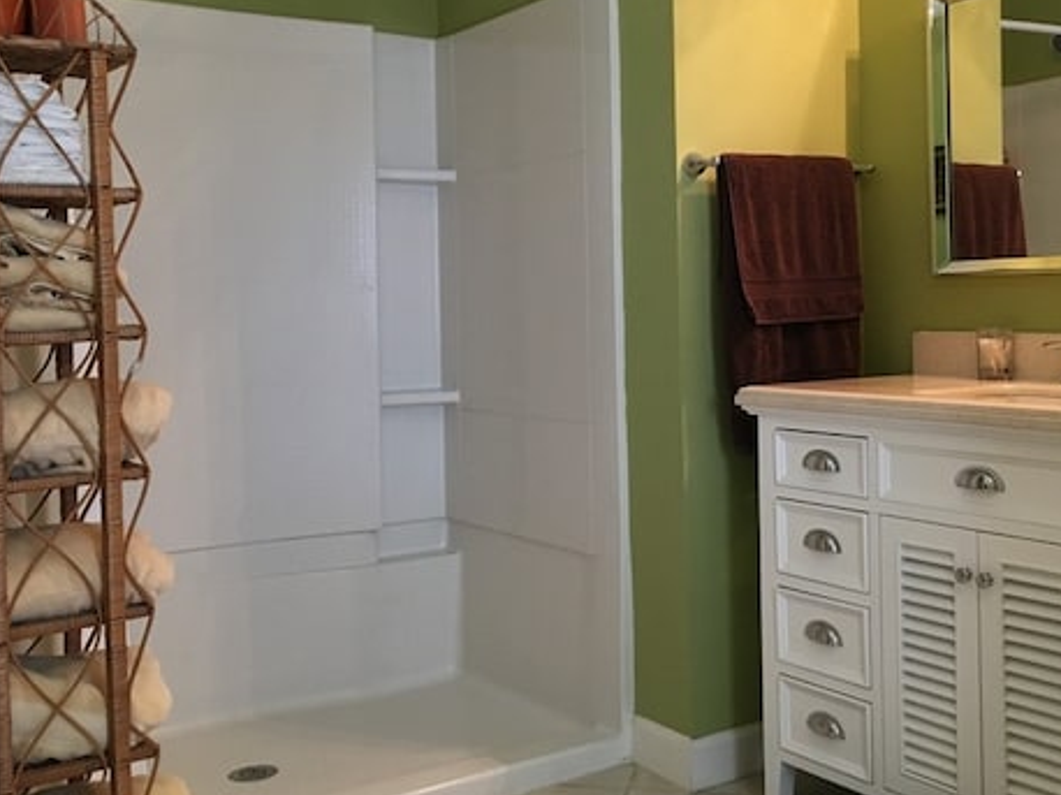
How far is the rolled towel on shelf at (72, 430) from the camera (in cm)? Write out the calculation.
Edge pixels: (1, 421), (170, 417)
Real size ≈ 24.6 cm
Size in the image = √((170 − 1)² + (421 − 417)²) = 169 px
Focal length ≈ 1280 px
Depth = focal length × real size / size in the image = 1280 × 24.6 / 169 = 186.3 cm
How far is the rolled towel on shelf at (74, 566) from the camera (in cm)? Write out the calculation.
Edge pixels: (5, 578), (171, 559)
Real size ≈ 24.4 cm
Size in the image = √((171 − 5)² + (578 − 559)²) = 167 px
Depth = focal length × real size / size in the image = 1280 × 24.4 / 167 = 187.0 cm
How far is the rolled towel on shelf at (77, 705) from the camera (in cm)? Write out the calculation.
Edge pixels: (10, 711), (172, 699)
Real size ≈ 23.6 cm
Size in the image = √((172 − 10)² + (711 − 699)²) = 162 px
Depth = focal length × real size / size in the image = 1280 × 23.6 / 162 = 186.5 cm
